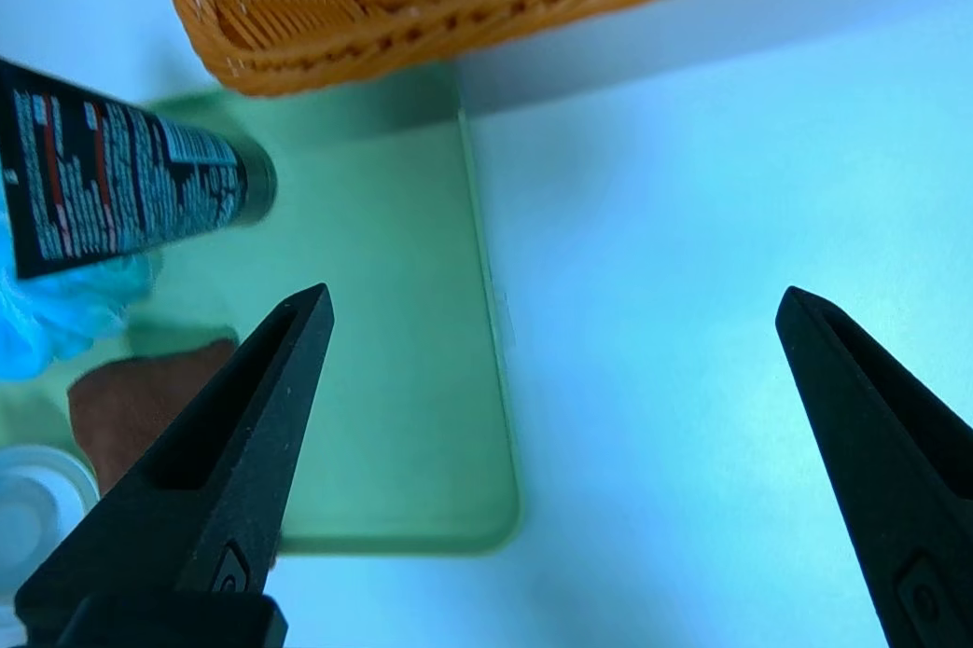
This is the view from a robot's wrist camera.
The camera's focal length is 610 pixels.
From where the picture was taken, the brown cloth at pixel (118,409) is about thirty-one centimetres away.
